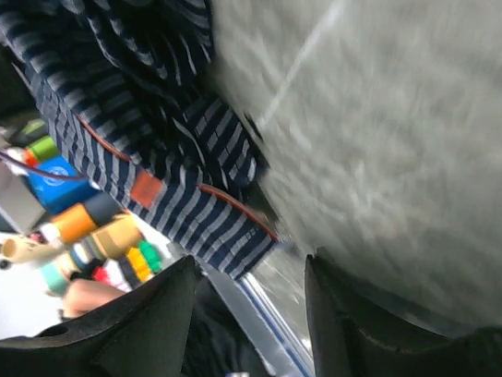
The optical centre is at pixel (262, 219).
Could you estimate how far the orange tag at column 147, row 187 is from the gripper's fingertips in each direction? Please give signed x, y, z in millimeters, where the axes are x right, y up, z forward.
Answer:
(-41, 32, -2)
